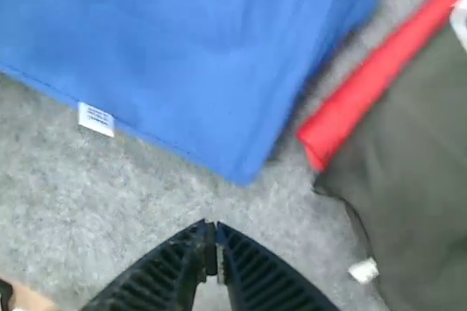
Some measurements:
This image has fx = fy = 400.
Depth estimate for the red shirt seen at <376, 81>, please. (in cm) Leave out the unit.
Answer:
19.1
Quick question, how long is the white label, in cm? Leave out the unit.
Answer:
1.9
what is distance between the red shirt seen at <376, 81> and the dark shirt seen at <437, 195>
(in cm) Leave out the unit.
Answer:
6.0
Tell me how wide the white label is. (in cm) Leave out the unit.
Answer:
1.1
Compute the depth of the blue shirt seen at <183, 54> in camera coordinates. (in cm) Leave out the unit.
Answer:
19.4
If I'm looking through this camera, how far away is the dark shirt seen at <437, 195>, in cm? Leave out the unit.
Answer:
17.8
